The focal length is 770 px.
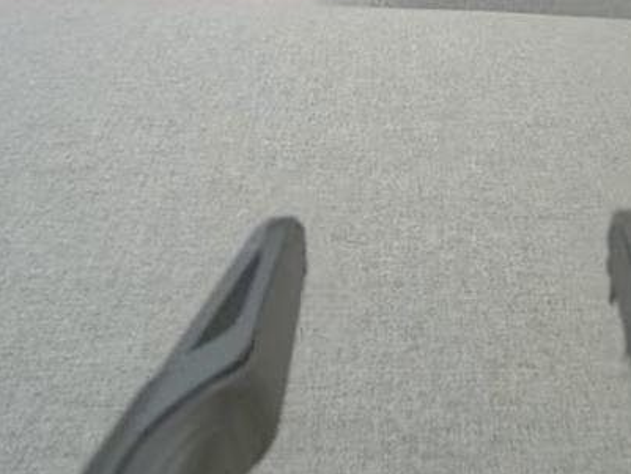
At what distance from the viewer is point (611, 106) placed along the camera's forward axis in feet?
1.083

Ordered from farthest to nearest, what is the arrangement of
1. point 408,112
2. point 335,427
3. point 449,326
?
point 408,112 > point 449,326 > point 335,427

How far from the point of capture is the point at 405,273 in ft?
0.843

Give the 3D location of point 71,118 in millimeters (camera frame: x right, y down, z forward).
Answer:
(-100, -50, 341)

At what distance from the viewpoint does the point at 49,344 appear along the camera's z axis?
247 mm

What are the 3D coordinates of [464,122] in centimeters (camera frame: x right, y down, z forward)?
(6.4, -4.9, 32.3)

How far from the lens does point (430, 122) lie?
323 mm

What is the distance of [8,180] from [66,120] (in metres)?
0.043

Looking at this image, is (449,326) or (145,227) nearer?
(449,326)

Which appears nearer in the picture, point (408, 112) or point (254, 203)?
point (254, 203)

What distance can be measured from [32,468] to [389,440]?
0.303ft

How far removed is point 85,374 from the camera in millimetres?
238

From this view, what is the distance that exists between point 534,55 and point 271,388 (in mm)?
328

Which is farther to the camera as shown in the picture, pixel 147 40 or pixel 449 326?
pixel 147 40

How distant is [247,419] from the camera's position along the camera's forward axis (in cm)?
8.6

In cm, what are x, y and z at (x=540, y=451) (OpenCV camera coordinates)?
(6.1, 5.8, 20.6)

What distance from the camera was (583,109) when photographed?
328 mm

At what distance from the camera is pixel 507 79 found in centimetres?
35.2

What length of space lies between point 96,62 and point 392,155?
0.163 meters

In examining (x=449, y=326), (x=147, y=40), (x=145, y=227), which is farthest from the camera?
(x=147, y=40)

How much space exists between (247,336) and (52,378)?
0.547 feet

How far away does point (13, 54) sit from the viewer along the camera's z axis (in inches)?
15.57

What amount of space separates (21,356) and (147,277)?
0.139ft
